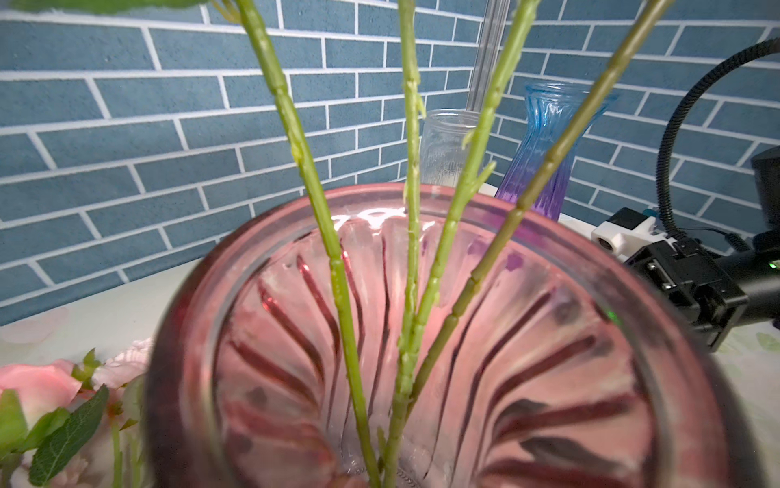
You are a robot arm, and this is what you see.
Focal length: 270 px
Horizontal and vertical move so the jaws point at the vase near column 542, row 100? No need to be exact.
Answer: Right: 19 cm, then up: 10 cm.
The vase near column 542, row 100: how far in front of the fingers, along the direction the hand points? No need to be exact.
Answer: 30 cm.
